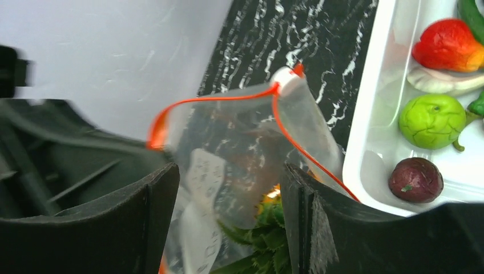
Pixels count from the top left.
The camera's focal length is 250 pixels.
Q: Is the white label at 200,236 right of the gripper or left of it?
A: Left!
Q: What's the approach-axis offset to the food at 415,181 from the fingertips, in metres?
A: 0.057 metres.
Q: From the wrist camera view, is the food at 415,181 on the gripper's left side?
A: no
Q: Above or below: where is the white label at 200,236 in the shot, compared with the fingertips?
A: Below.
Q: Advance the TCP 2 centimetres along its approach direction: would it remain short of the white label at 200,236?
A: yes
